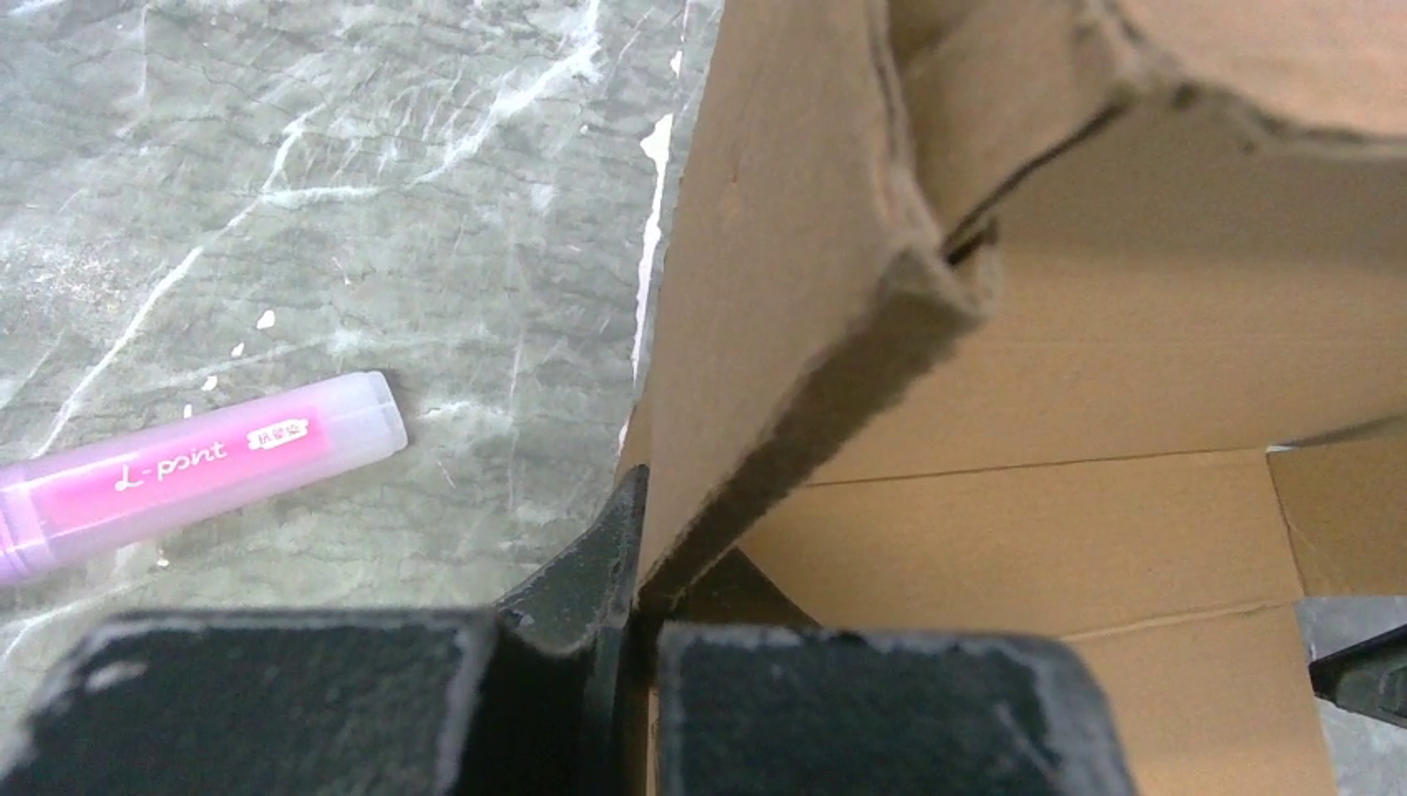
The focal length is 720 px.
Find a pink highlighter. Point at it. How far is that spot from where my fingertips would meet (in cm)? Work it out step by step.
Where the fingertips would meet: at (672, 486), depth ≈ 14.9 cm
Pink highlighter: at (100, 496), depth ≈ 14.9 cm
Forward = object depth − fingertip depth = 14.9 − 14.9 = 0.0 cm
Right of the fingertips ≈ -12.1 cm
Down from the fingertips ≈ 0.2 cm
Distance = √(forward² + right² + down²) = √(0.0² + (-12.1)² + 0.2²) = 12.1 cm
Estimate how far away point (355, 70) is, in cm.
21.3
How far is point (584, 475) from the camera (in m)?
0.210
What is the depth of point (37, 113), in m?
0.177
